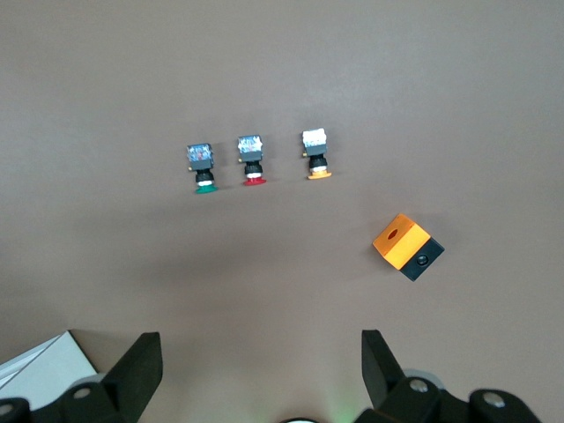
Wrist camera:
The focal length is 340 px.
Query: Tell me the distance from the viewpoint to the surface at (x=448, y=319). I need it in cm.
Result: 62.9cm
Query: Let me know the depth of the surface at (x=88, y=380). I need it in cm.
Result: 11.8cm
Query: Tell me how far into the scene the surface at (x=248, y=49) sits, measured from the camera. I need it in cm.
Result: 53.1cm
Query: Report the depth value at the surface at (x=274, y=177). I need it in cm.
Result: 57.6cm
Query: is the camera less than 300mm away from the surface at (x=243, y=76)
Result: No
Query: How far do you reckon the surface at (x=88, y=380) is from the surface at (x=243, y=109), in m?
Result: 0.490m
